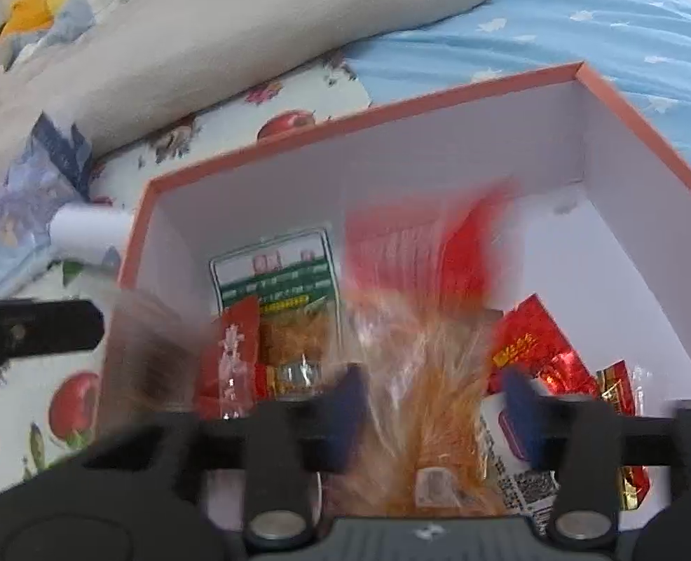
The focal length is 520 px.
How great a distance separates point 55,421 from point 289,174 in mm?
297

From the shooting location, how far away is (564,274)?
360 mm

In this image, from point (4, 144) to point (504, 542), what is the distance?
2.610 feet

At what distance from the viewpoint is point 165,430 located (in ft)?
0.28

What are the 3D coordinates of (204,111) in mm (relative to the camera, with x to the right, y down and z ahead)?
(-193, -218, 648)

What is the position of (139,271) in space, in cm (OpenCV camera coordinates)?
(-13.8, -0.5, 32.7)

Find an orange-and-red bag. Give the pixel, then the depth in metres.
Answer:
(418, 309), 0.158 metres

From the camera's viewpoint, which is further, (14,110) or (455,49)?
(14,110)

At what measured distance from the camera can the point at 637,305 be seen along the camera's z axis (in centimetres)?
32.1

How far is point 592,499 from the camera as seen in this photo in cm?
5.8

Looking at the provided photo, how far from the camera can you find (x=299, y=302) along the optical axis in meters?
0.39

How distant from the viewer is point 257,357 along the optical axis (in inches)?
14.10

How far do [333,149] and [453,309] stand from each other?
0.24 m

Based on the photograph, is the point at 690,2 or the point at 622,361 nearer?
the point at 622,361

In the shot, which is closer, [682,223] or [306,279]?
[682,223]

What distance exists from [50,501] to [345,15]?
2.217 feet

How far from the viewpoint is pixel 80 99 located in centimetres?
60.7

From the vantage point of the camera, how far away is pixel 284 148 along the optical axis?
363 millimetres
